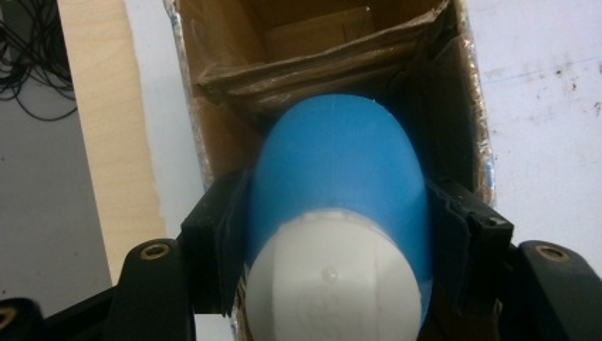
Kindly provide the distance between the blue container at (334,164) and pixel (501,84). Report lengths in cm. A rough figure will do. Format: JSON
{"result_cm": 25}
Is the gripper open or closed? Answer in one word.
Closed
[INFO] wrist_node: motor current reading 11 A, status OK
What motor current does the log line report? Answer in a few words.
11 A
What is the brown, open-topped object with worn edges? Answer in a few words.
A cardboard box
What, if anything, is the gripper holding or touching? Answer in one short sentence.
The gripper is holding a rounded blue container with a white cap.
